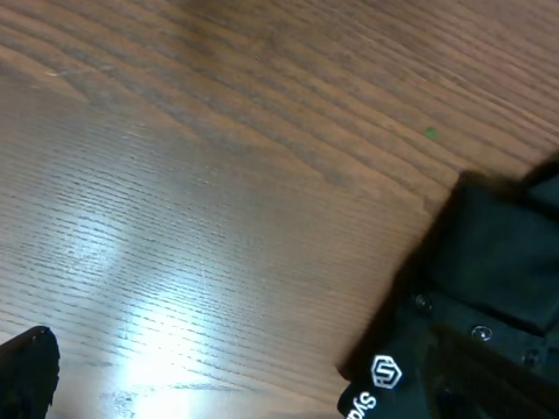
Work out how far left or right the white logo at pixel [386, 371] is from the claw. Report lengths in m. Round it. -> Just about 0.11 metres right.
From the fingertips, how far forward (along the gripper axis) is the white logo at pixel [386, 371]? Report lengths in m. Round it. -> Looks like 0.12 metres.
On which side, left or right, of the fingers is the garment at pixel [497, 279]? -> Right, that's it.
how far up or down should you move the gripper, in its own frame, to line up on the white logo at pixel [386, 371]? Report lengths in m. Round it. -> A correction of 0.15 metres down.
How far ahead of your fingertips is the garment at pixel [497, 279], counting only the way the gripper faces? Report lengths in m. Round it. -> It's 0.14 metres.
